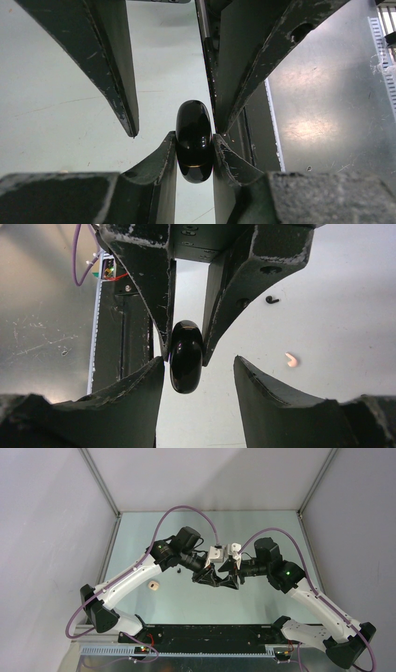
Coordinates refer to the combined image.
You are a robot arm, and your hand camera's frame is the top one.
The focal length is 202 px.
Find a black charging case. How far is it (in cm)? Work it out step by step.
Position in the image: (193, 122)
Edges: (189, 100), (198, 183)
Span in the image = √((198 - 189)² + (183 - 100)²) = 83 px
True span ≈ 5.5 cm
Distance = focal length · true span / span in the image = 202 · 5.5 / 83 = 13.4 cm
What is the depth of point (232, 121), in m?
0.121
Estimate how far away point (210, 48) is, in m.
0.434
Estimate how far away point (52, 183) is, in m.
0.033
